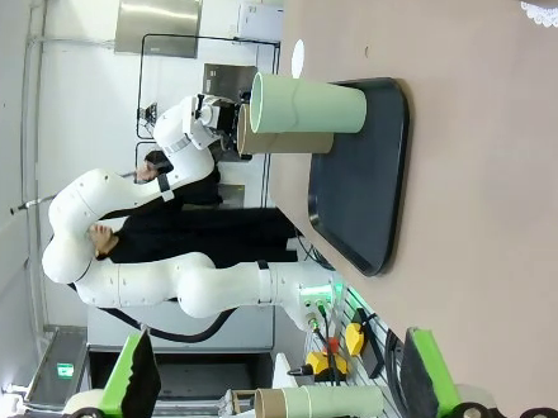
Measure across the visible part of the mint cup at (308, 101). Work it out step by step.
Physical size ~ 7.1 cm
Edge pixels: (308, 81), (308, 132)
Size in pixels = 132 - 81 = 51 px
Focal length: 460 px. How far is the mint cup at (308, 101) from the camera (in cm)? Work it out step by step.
Depth = focal length * physical size / size in pixels = 460 * 7.1 / 51 = 64.0 cm
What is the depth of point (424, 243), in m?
0.488
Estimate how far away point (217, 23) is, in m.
3.855
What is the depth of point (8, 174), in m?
3.185
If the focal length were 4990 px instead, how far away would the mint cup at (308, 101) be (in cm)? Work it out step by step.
Depth = focal length * physical size / size in pixels = 4990 * 7.1 / 51 = 694.7 cm
